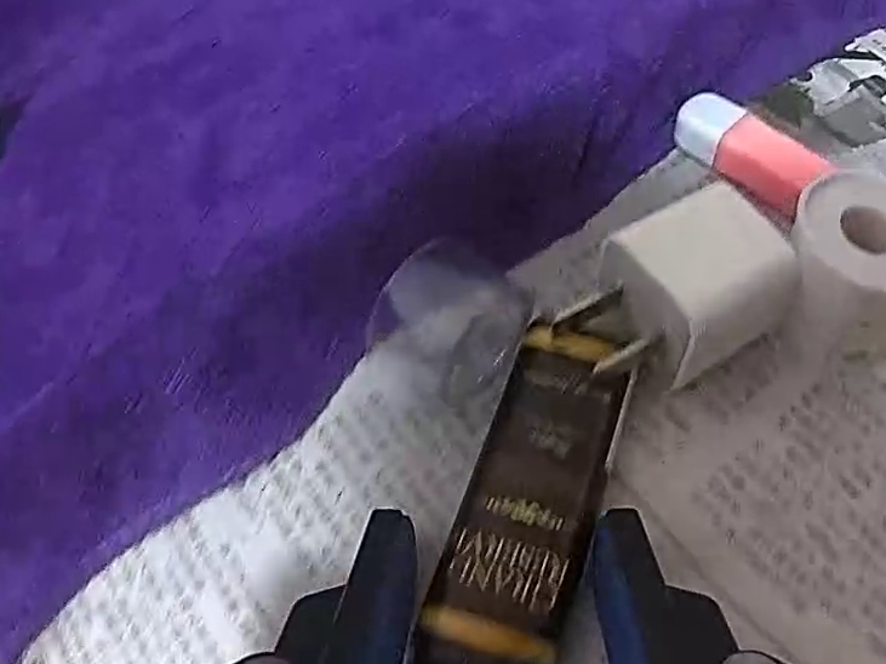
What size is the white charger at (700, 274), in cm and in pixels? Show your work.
Real size ~ 3.1 cm
Edge pixels: (666, 205), (739, 351)
Apparent size = sqrt((739 - 666)**2 + (351 - 205)**2) = 163 px
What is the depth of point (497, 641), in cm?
10.8
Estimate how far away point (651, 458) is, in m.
0.14
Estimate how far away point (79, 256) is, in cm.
16.1
